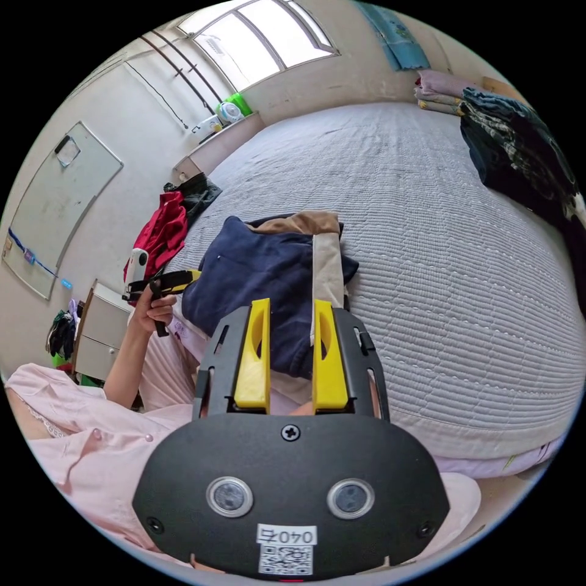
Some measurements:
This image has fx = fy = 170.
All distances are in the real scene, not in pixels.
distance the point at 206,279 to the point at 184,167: 1.576 m
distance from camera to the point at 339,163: 0.388 m
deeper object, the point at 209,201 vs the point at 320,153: The point at 209,201
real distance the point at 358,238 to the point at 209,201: 0.686 m
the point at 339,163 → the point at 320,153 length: 0.151 m
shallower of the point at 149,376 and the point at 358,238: The point at 358,238
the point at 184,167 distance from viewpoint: 1.045 m
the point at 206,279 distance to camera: 0.264 m
